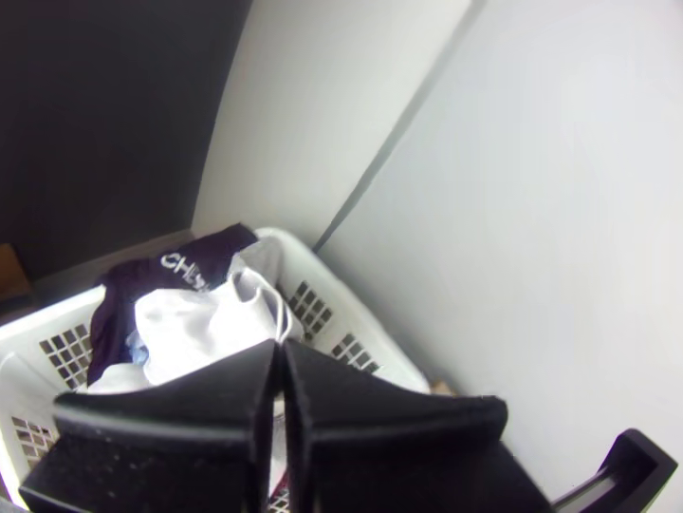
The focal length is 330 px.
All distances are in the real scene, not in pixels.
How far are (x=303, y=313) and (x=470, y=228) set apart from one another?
1.117 feet

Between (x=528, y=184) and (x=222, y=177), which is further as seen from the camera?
(x=222, y=177)

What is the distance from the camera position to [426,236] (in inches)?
24.48

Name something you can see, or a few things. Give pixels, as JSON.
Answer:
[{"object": "white cloth", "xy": [201, 323]}]

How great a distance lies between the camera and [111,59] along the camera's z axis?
0.54 metres

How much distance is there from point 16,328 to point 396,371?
1.840 feet

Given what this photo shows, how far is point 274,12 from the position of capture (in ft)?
2.18

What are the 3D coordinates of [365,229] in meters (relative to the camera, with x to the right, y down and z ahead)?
(0.054, -0.059, 0.718)

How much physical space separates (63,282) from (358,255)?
1097 millimetres

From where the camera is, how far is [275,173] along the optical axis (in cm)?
85.9

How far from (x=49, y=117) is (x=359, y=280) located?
0.88m

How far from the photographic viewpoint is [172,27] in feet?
1.95

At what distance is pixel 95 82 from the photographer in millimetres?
545

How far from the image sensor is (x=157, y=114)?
77.7 cm

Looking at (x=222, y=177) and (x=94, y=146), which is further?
(x=222, y=177)

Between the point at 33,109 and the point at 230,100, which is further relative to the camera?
the point at 230,100

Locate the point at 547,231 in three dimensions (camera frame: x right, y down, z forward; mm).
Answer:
(343, -41, 459)

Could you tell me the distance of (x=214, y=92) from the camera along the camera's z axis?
0.87m
